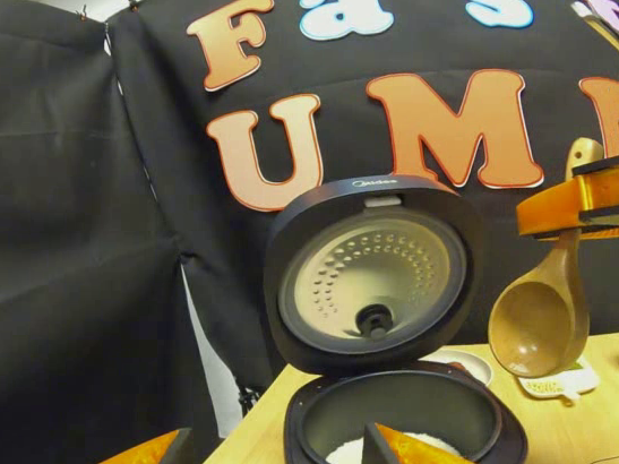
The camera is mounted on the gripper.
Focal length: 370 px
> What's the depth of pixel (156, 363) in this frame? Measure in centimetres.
90.7 cm
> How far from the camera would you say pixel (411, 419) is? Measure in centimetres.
40.3 cm
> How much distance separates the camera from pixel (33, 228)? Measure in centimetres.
60.5 cm
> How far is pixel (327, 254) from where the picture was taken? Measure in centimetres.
35.3 cm
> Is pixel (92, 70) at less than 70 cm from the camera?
no
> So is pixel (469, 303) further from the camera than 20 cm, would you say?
yes
